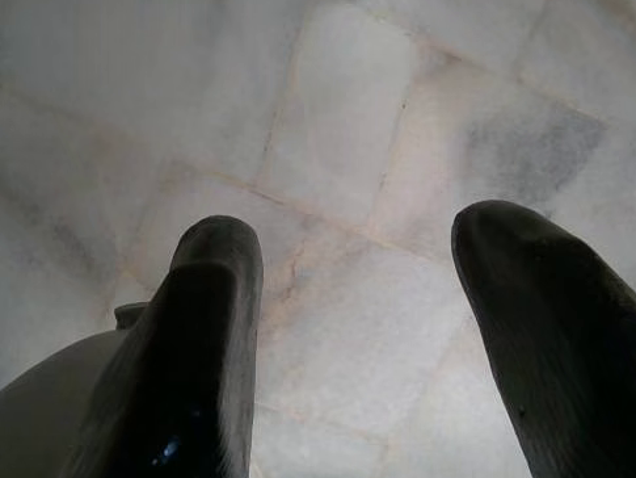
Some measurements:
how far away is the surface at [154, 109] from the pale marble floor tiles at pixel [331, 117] 217 mm
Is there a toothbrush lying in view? No, there is no toothbrush in view.
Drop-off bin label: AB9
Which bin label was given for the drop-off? The drop-off bin label is AB9.
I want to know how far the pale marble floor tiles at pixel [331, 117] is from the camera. 655 mm
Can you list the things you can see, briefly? Two dark gripper fingers, stone floor tiles, a pale rounded object
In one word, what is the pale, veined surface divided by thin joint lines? Floor
